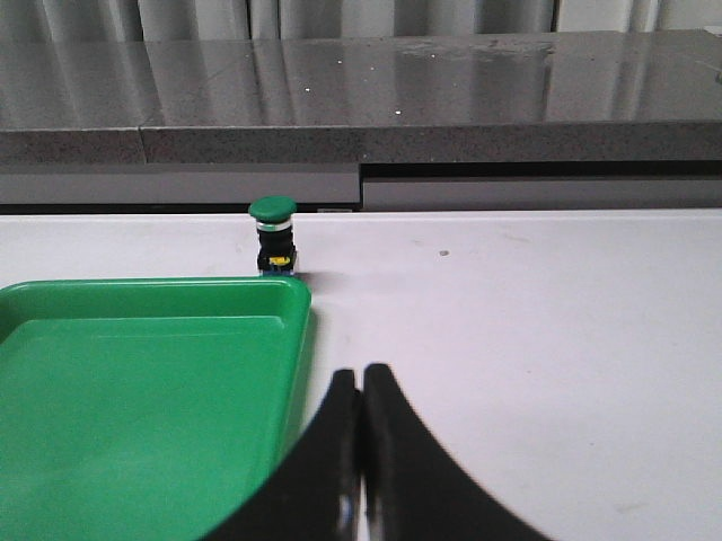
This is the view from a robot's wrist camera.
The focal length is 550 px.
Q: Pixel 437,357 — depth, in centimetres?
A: 39.4 centimetres
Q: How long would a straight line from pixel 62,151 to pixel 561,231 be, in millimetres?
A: 520 millimetres
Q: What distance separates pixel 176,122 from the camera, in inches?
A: 23.2 inches
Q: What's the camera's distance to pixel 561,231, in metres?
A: 0.554 metres
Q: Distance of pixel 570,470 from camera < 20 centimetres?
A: No
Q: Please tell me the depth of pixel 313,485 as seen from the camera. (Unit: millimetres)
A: 73 millimetres
